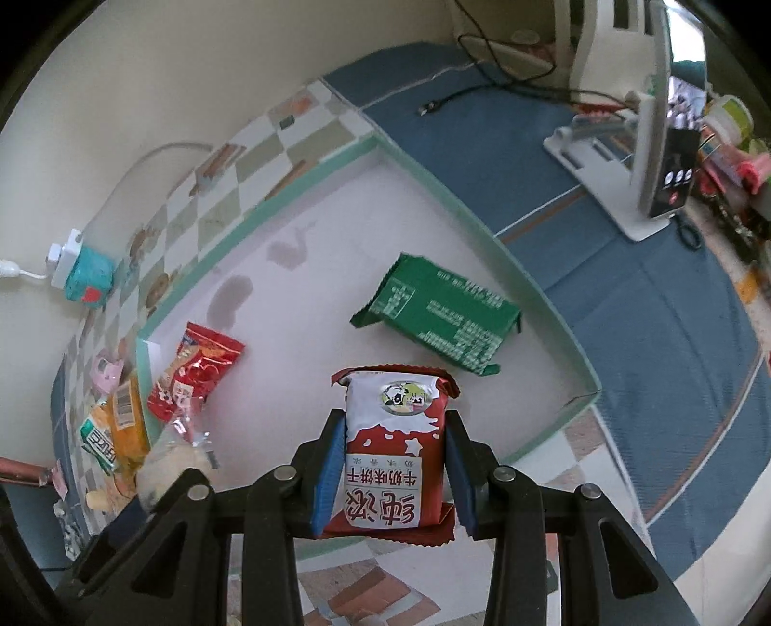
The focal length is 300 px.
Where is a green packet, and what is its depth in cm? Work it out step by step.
Position in the image: (432, 305)
Edges: (378, 288), (505, 336)
Span in pixels = √((505 - 378)² + (336 - 288)²) = 136 px
Actual span ≈ 6.9 cm
Distance from the camera = focal length · actual span / span in pixels = 300 · 6.9 / 136 = 15.2 cm
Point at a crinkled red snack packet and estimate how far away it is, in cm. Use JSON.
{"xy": [207, 353], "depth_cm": 18.1}
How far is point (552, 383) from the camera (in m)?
0.143
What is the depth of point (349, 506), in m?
0.097
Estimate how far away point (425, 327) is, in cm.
14.3
